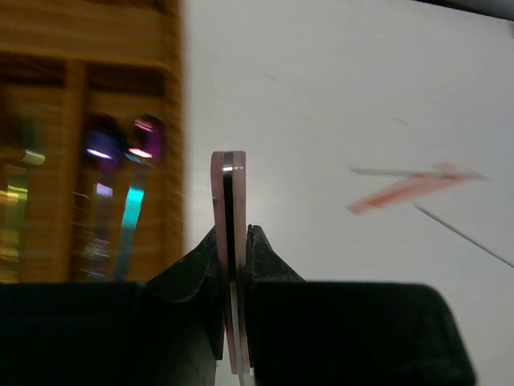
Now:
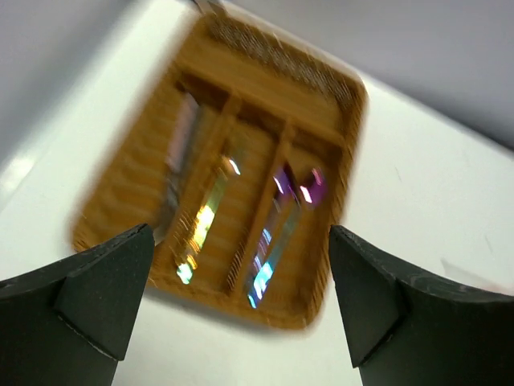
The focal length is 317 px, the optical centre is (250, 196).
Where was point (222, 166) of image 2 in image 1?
[13, 161]
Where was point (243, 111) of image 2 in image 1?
[8, 69]
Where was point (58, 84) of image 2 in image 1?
out of view
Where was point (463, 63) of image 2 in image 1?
out of view
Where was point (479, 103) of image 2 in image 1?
out of view
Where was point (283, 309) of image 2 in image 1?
hidden
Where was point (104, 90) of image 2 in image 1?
out of view
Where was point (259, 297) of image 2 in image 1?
hidden
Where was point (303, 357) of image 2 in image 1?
hidden
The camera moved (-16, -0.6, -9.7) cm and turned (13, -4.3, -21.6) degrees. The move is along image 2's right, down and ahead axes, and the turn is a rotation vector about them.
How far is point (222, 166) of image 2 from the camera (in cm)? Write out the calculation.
In image 1: (13, 161)
Lens distortion: small
With the camera's turn undone = (13, 161) rotated by (-13, 4.3, 21.6) degrees = (68, 157)
Parallax in x = 68 − 222 = -154 px
Pixels from centre = 68 − 250 = -182 px
Depth = (focal length × move right − pixels from centre × move ahead) / parallax = (317 × (-16) − (-182) × (-9.7)) / (-154) = (-5072 − 1765.4) / (-154) = -6837.4 / (-154) = 44.4 cm
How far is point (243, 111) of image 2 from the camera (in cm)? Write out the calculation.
In image 1: (8, 69)
Lens distortion: small
With the camera's turn undone = (8, 69) rotated by (-13, 4.3, 21.6) degrees = (103, 85)
Parallax in x = 103 − 243 = -140 px
Pixels from centre = 103 − 250 = -147 px
Depth = (focal length × move right − pixels from centre × move ahead) / parallax = (317 × (-16) − (-147) × (-9.7)) / (-140) = (-5072 − 1425.9) / (-140) = -6497.9 / (-140) = 46.4 cm
